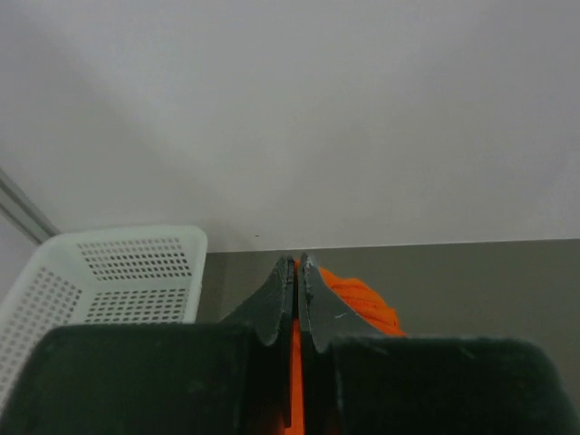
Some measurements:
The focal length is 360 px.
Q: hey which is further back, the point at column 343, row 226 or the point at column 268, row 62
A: the point at column 343, row 226
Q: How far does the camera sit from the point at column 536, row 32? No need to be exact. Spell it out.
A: thirteen inches
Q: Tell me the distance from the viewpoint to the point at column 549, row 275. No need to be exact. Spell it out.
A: nineteen inches
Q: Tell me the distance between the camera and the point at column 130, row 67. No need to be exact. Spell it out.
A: fourteen inches
